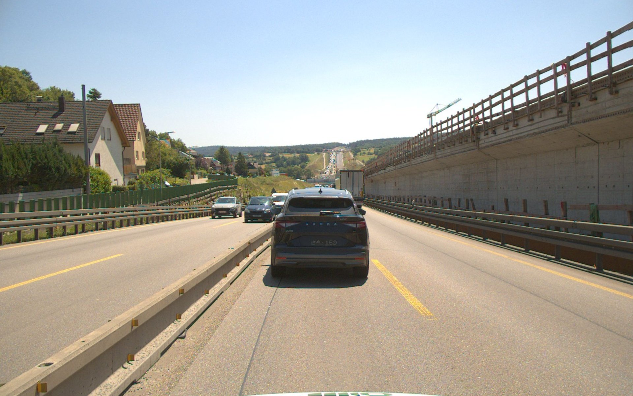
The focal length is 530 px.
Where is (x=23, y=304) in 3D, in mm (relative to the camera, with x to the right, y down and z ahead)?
(-4236, 1477, 7562)

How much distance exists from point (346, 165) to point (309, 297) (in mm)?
48448

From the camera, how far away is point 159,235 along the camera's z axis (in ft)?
67.7

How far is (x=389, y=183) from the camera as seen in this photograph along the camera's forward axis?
236 ft

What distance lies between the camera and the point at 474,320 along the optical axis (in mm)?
6613

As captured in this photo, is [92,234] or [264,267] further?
[92,234]

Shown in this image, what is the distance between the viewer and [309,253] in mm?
8823

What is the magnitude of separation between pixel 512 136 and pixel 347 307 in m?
18.4

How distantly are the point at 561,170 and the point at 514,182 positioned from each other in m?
4.80

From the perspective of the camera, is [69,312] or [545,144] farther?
[545,144]

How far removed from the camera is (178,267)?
1134 centimetres

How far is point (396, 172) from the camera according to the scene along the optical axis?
60.4 metres

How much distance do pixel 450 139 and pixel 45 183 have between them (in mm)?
27524

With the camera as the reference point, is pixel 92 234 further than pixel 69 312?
Yes

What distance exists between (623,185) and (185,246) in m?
14.0

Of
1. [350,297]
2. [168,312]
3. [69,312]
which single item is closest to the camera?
[168,312]

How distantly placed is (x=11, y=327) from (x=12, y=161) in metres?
30.9

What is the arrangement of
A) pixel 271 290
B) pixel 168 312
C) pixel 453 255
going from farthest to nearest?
pixel 453 255
pixel 271 290
pixel 168 312

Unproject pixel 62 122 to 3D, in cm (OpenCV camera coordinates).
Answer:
(-2663, -704, 5476)

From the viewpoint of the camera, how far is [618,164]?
56.4 feet

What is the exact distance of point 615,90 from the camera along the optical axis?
607 inches

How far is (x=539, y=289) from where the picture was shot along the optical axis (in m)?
8.71

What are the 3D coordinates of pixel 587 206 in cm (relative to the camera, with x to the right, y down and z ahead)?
(804, 34, 1613)
